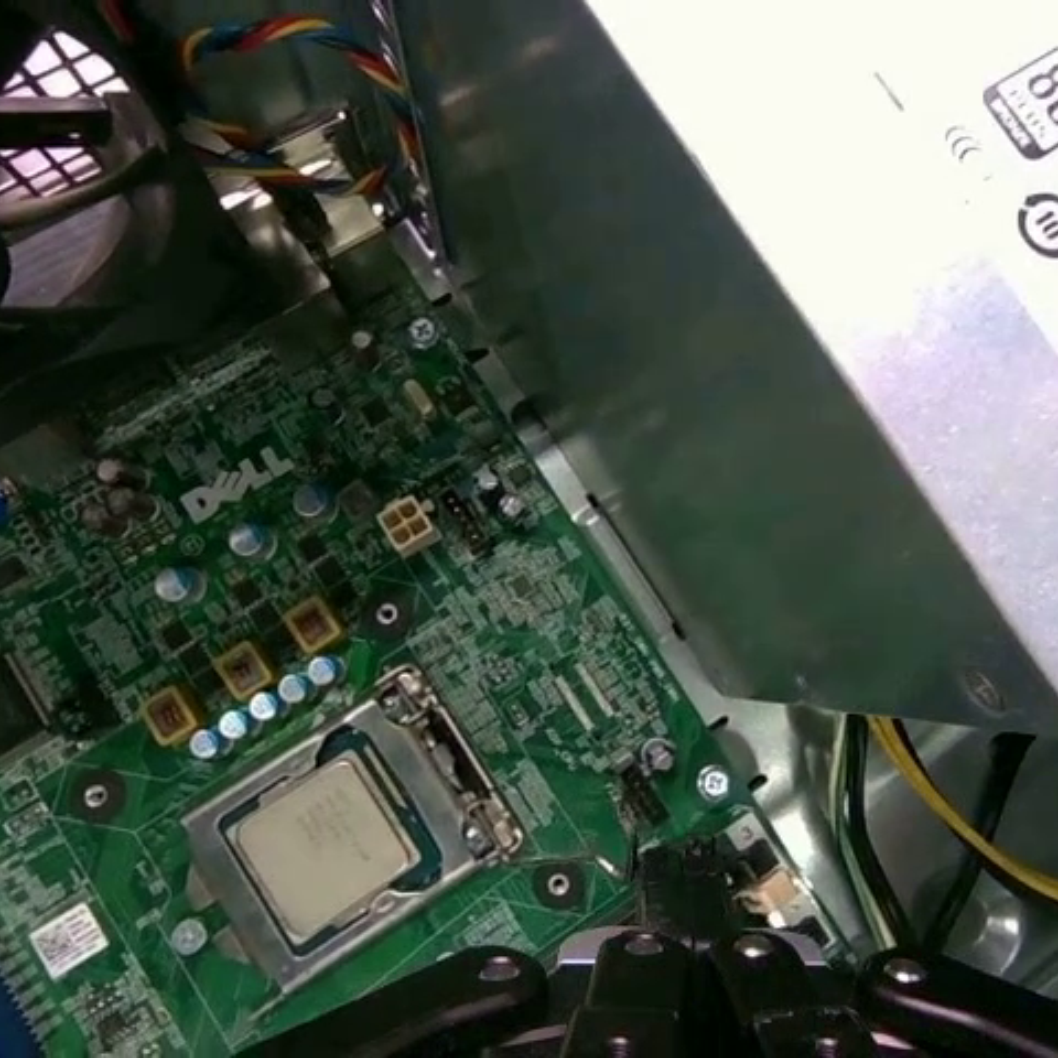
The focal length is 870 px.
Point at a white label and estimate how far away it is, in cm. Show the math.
Location: (69, 937)
Edge pixels: (41, 958), (98, 921)
Apparent size = sqrt((98 - 41)**2 + (958 - 921)**2) = 68 px
Actual size ~ 1.4 cm
Depth = focal length * actual size / apparent size = 870 * 1.4 / 68 = 17.9 cm
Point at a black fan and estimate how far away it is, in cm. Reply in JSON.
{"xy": [60, 292], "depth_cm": 14.9}
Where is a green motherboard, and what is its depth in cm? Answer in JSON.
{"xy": [305, 571], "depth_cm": 20.8}
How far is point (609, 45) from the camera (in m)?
0.082
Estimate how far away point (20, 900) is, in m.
0.189
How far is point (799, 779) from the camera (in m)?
0.221
